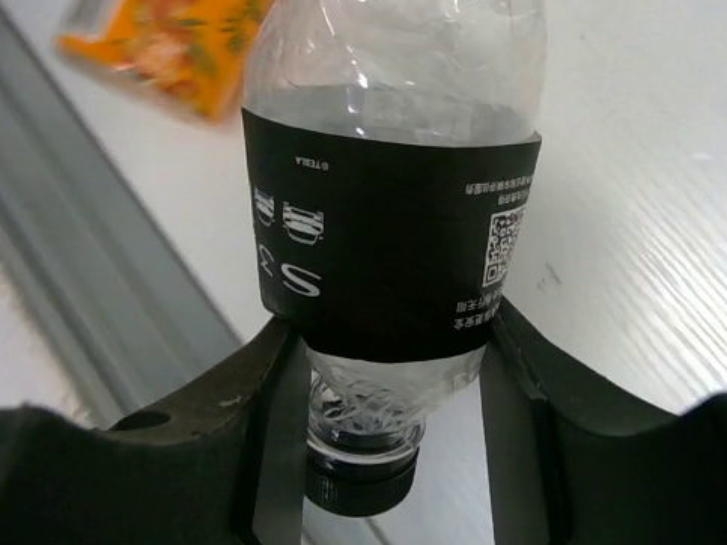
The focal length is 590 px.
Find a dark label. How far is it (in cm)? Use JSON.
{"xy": [386, 241], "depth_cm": 11.3}
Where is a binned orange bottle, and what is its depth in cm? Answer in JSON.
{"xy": [167, 9], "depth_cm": 20.3}
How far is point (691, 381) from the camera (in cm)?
19.9
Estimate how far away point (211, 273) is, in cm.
25.8
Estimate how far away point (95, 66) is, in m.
0.210
